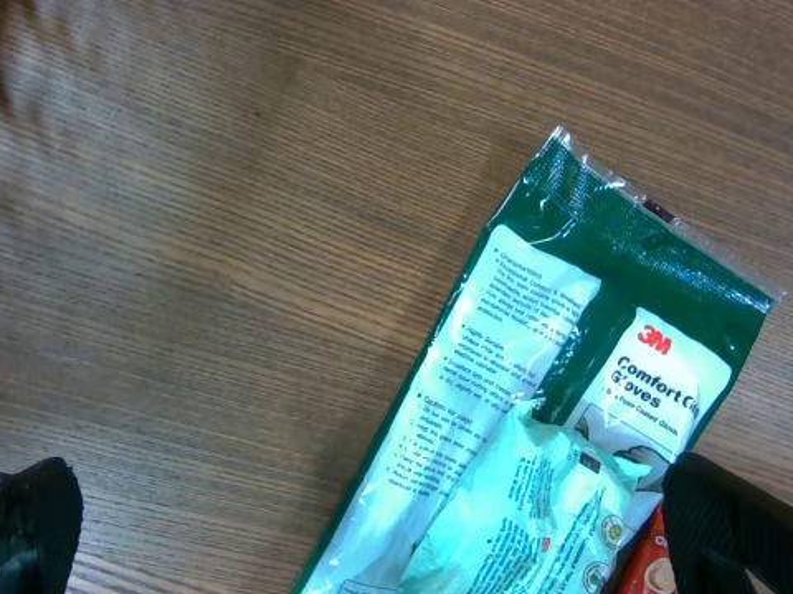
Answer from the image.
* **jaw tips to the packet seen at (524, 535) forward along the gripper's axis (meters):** 0.069
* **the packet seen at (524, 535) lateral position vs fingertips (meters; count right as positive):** 0.053
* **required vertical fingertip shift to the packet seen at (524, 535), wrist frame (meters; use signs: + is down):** 0.094
